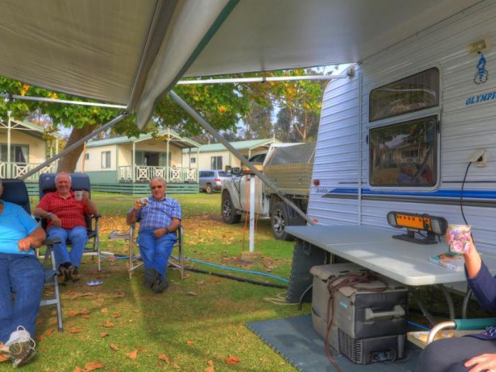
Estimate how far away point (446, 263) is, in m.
2.414
